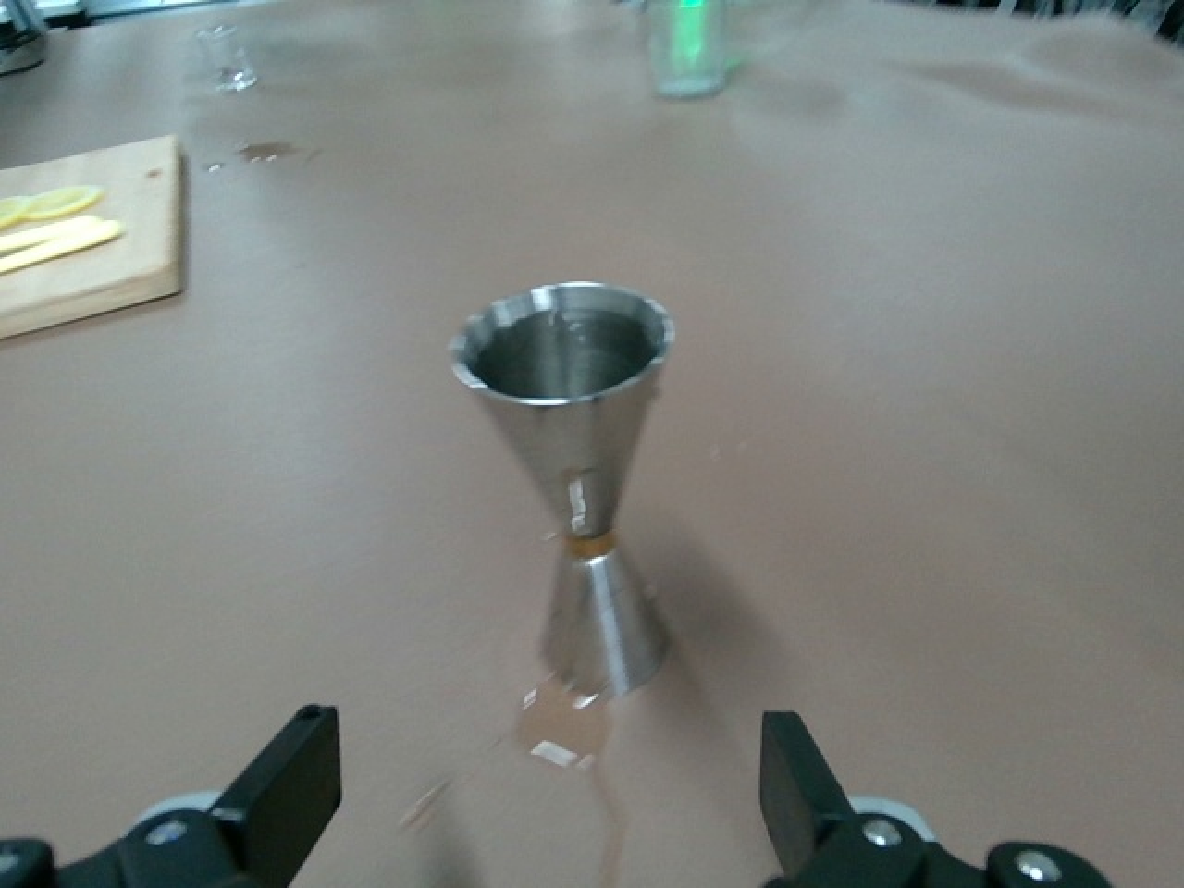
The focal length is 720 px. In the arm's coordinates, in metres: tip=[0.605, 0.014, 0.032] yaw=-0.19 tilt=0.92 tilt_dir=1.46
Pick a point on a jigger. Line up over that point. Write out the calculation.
Jigger: pixel (561, 359)
Going straight down, the gripper lands at: (578, 795)
Gap right in the picture ~ 0.007 m (as if seen from straight overhead; perspective puts the point's pixel left of the landing spot)
Gap up in the picture ~ 0.069 m
Picture right, in the arm's axes = (cos(yaw), sin(yaw)) = (cos(-0.19), sin(-0.19)) = (0.982, -0.189)
Picture up, in the arm's axes = (-sin(yaw), cos(yaw)) = (0.189, 0.982)
Move = gap right * picture right + gap up * picture up = 0.007 * (0.982, -0.189) + 0.069 * (0.189, 0.982) = (0.020, 0.066) m
Target = tip + move = (0.605, 0.014) + (0.020, 0.066) = (0.625, 0.080) m
Distance to move = sqrt(0.020**2 + 0.066**2) = 0.069 m
Already lined up (within 0.02 m)? 0.069 >= 0.02, so no
